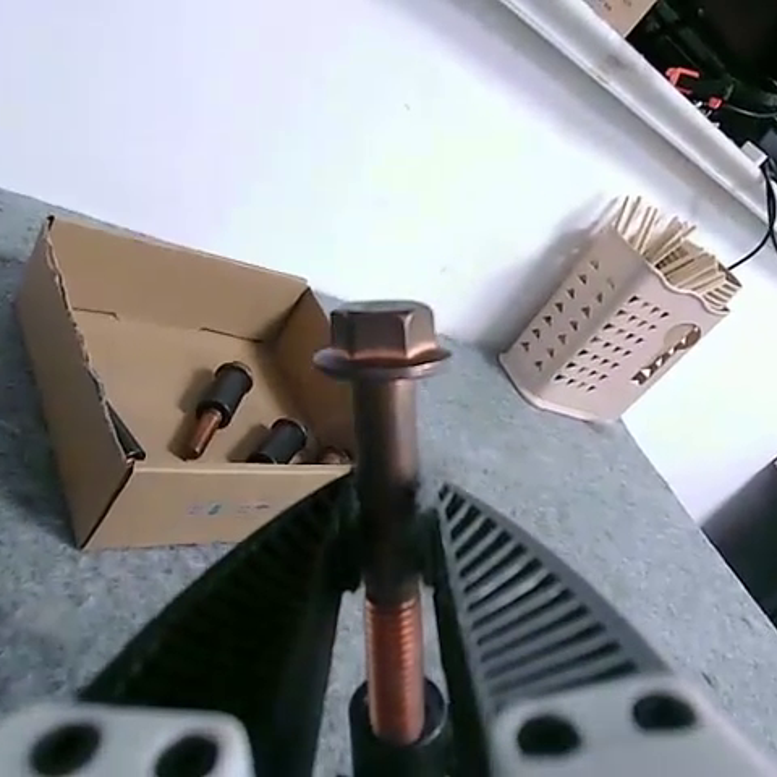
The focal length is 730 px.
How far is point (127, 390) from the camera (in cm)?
35.7
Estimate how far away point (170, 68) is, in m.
0.417
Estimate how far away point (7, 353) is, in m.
0.330
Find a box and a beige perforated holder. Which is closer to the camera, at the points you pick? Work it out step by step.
Box: pixel (131, 319), depth ≈ 39.7 cm
Beige perforated holder: pixel (614, 327), depth ≈ 66.4 cm
Compare the depths: 39.7 < 66.4
Answer: box
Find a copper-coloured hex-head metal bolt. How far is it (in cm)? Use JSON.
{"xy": [384, 340], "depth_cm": 10.6}
